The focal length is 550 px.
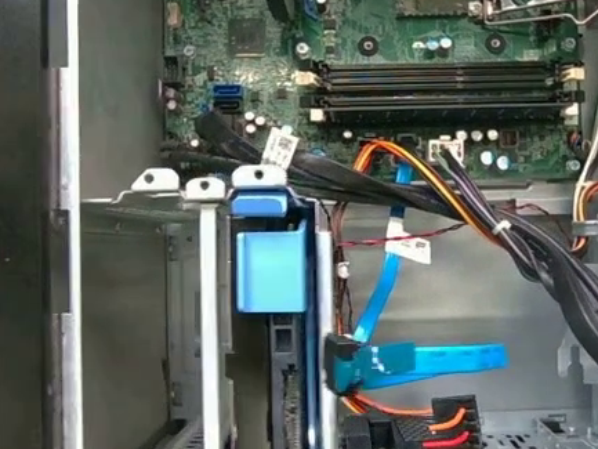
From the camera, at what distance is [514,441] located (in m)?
0.298

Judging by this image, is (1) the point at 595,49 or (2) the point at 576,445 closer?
(2) the point at 576,445

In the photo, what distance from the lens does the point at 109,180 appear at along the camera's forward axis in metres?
0.237

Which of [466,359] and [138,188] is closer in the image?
[466,359]

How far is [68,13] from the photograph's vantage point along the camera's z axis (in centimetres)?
17.7

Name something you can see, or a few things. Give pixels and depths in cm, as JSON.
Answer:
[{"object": "cage", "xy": [163, 192], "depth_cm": 19.2}, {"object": "disk", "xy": [269, 267], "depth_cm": 17.9}]

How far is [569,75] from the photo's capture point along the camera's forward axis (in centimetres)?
29.3

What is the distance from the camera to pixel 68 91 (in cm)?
17.7

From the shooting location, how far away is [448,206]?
26.6 centimetres

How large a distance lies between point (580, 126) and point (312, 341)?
22.4 cm

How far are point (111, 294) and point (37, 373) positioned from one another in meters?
0.091

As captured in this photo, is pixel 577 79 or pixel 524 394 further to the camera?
pixel 524 394

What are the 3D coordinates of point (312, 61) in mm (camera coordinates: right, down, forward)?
(8, -90, 303)

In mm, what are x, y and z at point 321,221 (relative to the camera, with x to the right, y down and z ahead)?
(8, -1, 197)

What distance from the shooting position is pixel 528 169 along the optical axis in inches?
12.18

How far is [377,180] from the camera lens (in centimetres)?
25.4

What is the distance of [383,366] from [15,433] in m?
0.111

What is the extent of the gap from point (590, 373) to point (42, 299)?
247 millimetres
